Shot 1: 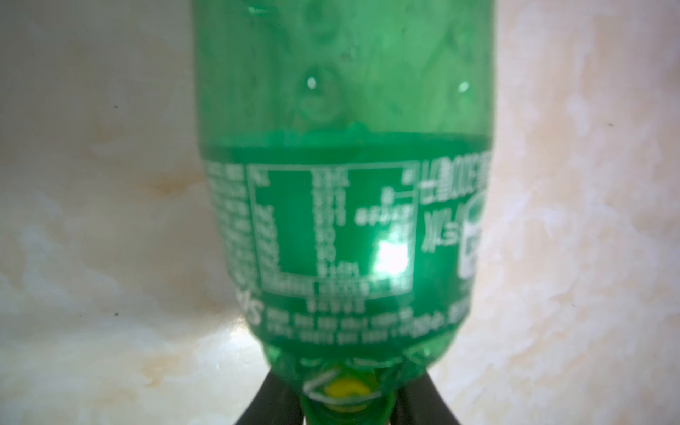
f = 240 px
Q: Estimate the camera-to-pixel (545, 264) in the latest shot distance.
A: Roughly 15.0 centimeters
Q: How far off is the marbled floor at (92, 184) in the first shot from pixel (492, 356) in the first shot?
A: Roughly 21.8 centimeters
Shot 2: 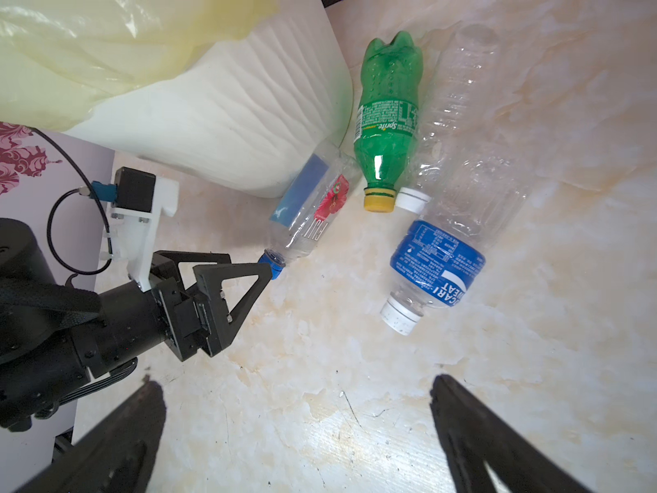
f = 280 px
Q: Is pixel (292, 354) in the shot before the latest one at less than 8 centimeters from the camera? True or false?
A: True
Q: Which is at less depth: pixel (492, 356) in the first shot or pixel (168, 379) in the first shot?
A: Pixel (168, 379) in the first shot
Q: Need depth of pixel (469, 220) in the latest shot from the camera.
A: Roughly 23.0 centimeters
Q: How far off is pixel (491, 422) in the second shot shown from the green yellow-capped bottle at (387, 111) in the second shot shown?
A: Roughly 24.6 centimeters
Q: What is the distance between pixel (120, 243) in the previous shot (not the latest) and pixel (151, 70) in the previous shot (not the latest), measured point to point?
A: Roughly 6.0 centimeters
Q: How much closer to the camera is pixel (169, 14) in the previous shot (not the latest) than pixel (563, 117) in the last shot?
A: 17.9 centimeters
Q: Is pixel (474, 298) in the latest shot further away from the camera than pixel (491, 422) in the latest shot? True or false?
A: True
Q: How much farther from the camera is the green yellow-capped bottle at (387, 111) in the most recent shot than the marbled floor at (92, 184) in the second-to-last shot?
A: 17.9 centimeters
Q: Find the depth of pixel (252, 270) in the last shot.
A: Roughly 25.0 centimeters
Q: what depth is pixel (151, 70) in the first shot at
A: Roughly 8.3 centimeters
